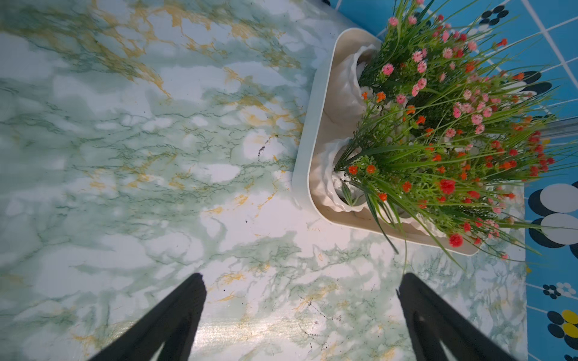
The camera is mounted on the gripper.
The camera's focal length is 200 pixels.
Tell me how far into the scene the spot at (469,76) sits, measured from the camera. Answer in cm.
22.4 centimetres.
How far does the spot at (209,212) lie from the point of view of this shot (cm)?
25.5 centimetres.
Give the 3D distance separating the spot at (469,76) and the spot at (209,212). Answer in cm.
33.7 centimetres.
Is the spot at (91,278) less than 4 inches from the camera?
No.
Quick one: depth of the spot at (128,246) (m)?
0.219 metres.
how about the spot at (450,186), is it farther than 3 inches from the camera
Yes.
